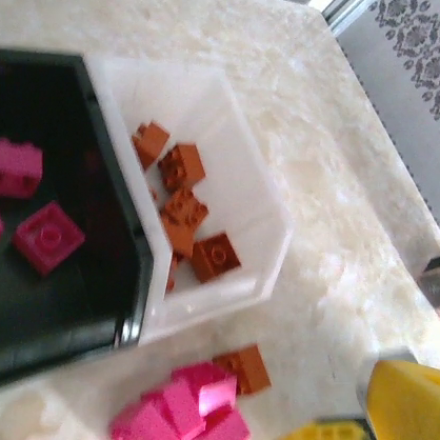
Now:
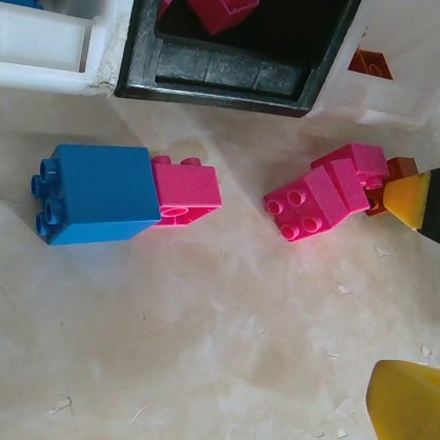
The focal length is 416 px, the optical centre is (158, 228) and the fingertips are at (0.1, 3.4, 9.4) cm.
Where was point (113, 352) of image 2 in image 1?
out of view
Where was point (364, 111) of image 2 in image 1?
[197, 318]
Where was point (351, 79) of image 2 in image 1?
[173, 303]
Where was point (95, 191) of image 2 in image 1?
out of view
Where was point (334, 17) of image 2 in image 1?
[134, 283]
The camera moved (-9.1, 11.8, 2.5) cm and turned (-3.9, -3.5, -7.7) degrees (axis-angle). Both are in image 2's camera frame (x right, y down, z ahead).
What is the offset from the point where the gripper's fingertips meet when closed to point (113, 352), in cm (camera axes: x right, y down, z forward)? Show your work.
Match in image 1: out of view, so can't triangulate
Depth by eye ≈ 17.4 cm
Right of the camera = (x - centre x) × depth / focal length = (113 - 158) × 17.4 / 416 = -1.9 cm
Down from the camera = (y - centre y) × depth / focal length = (352 - 228) × 17.4 / 416 = 5.2 cm
From the fingertips = (right, down, depth) - fingertips = (-1.9, 5.2, 17.4) - (0.1, 3.4, 9.4) = (-2.0, 1.8, 8.0) cm
Between the fingers? no
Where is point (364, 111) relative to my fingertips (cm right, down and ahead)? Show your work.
Match in image 1: (197, 318)
Lens distortion: small
Without the rotation = (197, 318) rotated by (3.9, 3.5, 7.7) degrees = (212, 295)
Parallax in y = 295 - 111 = 184 px
Pixels from centre = 295 - 228 = 67 px
Depth = (focal length × move down - pixels from centre × move ahead) / parallax = (416 × 11.8 - 67 × 2.5) / 184 = (4908.8 - 167.5) / 184 = 4741.3 / 184 = 25.8 cm
Right of the camera ≈ 13.0 cm
Down from the camera ≈ -7.4 cm
From the fingertips = (right, down, depth) - fingertips = (13.0, -7.4, 25.8) - (0.1, 3.4, 9.4) = (12.9, -10.8, 16.4) cm
Between the fingers? no
